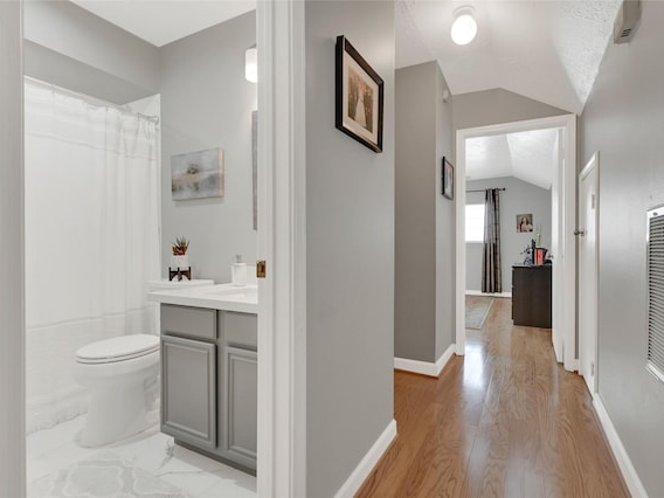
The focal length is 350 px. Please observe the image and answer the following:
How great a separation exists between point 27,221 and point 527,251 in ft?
18.5

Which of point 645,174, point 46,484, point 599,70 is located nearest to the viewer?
point 645,174

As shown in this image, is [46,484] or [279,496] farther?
[46,484]

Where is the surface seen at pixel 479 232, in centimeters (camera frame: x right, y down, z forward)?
(319, -36, 755)

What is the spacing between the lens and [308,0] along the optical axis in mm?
1190

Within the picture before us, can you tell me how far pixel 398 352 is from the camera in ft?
9.89

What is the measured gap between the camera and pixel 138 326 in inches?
108

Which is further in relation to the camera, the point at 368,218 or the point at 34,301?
the point at 34,301

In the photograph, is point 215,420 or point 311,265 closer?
point 311,265

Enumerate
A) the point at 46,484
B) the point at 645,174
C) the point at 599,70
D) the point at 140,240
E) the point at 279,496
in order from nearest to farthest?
the point at 279,496, the point at 645,174, the point at 46,484, the point at 599,70, the point at 140,240

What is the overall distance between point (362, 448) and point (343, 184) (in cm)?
118

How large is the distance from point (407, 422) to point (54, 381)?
86.4 inches

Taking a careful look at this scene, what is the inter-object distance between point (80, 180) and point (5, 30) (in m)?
2.24

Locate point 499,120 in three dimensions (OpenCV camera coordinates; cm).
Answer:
(149, -113, 310)

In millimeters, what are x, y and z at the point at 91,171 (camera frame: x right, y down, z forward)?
(-1670, -542, 2514)

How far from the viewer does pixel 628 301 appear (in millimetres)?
1578

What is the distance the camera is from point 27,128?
2216 mm

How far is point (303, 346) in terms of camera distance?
1.17 m

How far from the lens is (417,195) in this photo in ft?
9.60

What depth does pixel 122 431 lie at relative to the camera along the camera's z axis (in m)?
1.97

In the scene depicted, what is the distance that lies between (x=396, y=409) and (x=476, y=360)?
4.16 ft

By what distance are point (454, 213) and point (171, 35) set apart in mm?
2777

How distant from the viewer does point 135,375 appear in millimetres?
1972
